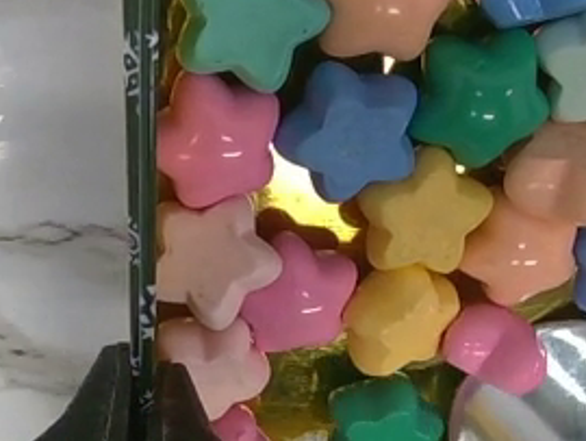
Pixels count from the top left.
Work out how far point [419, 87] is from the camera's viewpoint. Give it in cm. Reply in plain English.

Point [419, 87] lies at roughly 14.7 cm from the camera.

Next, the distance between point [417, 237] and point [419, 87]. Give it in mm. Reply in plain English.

The real-world distance between point [417, 237] and point [419, 87] is approximately 26 mm.

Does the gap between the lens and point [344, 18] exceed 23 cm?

No

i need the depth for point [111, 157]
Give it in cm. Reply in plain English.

In camera coordinates, point [111, 157] has a depth of 15.4 cm.

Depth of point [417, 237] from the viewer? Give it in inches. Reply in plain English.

Point [417, 237] sits 6.0 in from the camera.

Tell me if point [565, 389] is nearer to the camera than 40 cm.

Yes

